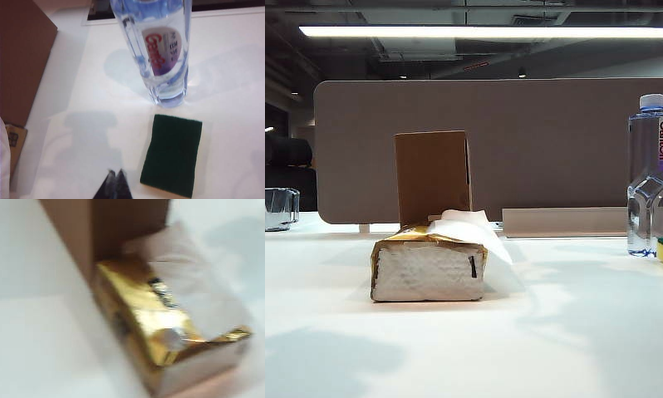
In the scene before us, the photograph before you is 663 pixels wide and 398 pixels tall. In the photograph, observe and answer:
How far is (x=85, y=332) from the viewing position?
0.457 meters

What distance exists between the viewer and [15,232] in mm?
537

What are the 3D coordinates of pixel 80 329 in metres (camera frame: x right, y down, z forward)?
(-0.054, 0.032, 0.459)

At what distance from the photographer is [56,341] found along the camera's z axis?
0.447m

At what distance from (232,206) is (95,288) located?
263 millimetres

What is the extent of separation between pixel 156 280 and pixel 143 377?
0.303 feet

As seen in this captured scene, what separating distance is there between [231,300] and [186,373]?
0.284 feet

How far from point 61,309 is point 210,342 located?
0.547ft

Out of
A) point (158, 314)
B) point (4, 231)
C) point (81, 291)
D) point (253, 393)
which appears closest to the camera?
point (158, 314)

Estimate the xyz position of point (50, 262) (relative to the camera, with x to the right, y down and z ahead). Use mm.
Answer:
(-96, -42, 512)

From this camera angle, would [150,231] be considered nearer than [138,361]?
No

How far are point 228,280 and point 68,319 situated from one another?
19.5 cm

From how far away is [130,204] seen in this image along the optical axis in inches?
16.11

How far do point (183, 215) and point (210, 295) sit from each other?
19.3 cm

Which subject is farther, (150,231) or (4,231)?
(4,231)

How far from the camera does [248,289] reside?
0.516m

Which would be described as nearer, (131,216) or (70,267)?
(131,216)

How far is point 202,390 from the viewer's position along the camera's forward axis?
0.429 m

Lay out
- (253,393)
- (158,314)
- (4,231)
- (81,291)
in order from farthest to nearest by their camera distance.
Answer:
(4,231) → (81,291) → (253,393) → (158,314)

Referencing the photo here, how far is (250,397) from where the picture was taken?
1.410ft

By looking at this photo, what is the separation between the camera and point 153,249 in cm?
44.7

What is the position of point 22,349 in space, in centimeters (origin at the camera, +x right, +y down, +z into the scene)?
(-10.9, 4.9, 43.8)

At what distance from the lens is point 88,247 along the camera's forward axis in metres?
0.436
